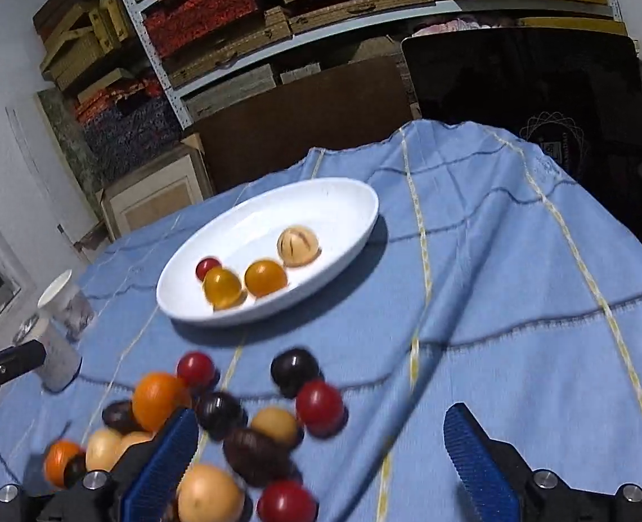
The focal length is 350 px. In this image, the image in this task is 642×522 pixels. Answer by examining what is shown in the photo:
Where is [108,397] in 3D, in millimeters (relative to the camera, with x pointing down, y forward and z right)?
(129, 281, -215)

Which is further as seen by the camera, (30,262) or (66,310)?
(30,262)

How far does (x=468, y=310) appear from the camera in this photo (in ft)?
0.74

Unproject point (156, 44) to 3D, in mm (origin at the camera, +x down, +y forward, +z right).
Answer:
(-865, 1042, -619)

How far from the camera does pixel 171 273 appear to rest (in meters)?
0.38

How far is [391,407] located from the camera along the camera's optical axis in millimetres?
171

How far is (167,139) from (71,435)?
1448mm

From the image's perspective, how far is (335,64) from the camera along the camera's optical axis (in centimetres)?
121.6

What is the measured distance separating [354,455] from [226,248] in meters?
0.33

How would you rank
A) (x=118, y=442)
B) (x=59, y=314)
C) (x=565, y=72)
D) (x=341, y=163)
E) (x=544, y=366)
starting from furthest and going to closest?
1. (x=565, y=72)
2. (x=341, y=163)
3. (x=59, y=314)
4. (x=118, y=442)
5. (x=544, y=366)

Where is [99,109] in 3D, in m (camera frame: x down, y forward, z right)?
(-0.805, 1.358, -1.083)

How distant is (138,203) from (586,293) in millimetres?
1638

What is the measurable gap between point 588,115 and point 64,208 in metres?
2.25

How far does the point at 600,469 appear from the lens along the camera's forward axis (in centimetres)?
10.5

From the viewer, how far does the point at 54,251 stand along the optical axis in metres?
1.25

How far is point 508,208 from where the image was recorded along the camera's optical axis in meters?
0.29

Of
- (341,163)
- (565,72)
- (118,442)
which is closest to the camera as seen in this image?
(118,442)

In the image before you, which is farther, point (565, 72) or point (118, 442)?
point (565, 72)

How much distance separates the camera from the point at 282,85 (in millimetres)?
1198

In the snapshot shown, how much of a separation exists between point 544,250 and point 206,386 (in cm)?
29.0

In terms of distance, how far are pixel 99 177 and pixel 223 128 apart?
0.81 meters

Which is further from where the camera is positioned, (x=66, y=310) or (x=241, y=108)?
(x=241, y=108)

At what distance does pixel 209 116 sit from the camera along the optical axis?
1.28m
